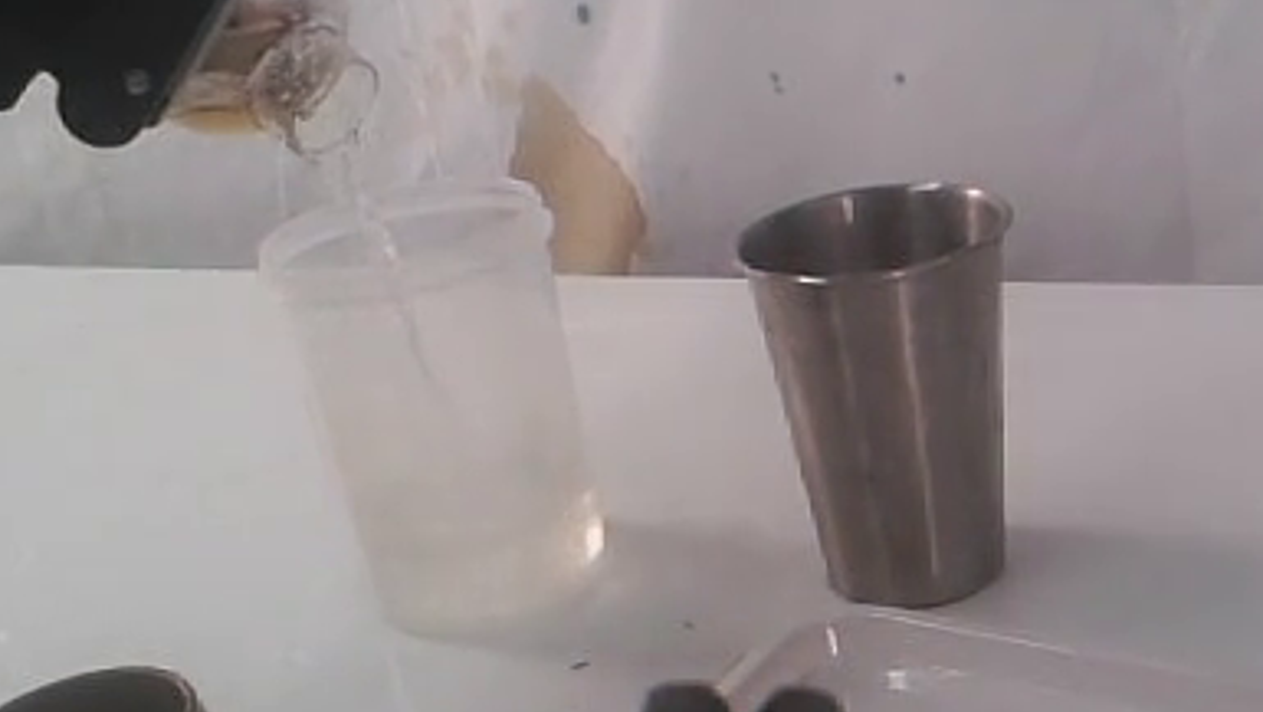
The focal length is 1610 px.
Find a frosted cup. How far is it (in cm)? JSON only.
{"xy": [418, 293], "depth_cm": 51.5}
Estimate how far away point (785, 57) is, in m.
0.867
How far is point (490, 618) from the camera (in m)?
0.574
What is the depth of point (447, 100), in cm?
100.6
